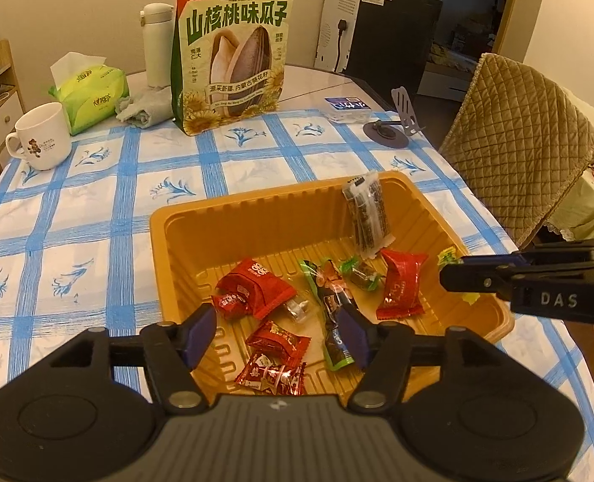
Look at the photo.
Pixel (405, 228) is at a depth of 13.3 inches.
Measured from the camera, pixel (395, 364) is 3.0 inches away.
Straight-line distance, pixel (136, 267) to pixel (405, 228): 11.4 inches.
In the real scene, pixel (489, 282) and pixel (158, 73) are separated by 25.9 inches, point to point.
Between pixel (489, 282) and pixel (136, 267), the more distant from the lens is pixel (136, 267).
